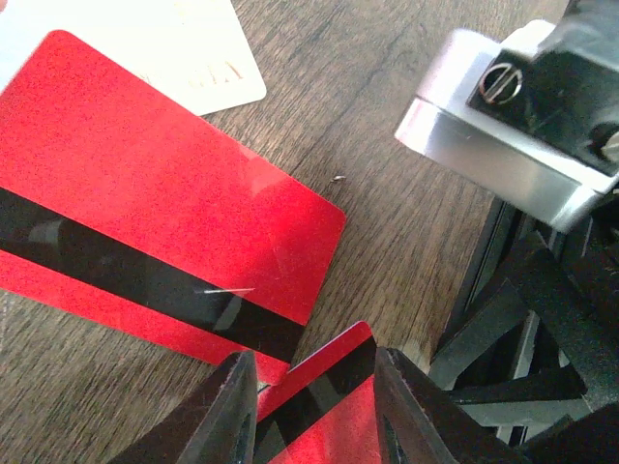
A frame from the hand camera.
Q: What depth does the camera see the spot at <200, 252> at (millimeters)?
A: The depth is 95 mm.
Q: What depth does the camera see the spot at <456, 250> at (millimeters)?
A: The depth is 149 mm.
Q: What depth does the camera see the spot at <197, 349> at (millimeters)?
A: The depth is 92 mm.
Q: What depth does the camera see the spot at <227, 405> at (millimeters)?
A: The depth is 69 mm.
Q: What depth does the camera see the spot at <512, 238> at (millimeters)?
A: The depth is 169 mm.
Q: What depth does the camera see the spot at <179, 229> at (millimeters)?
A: The depth is 92 mm.
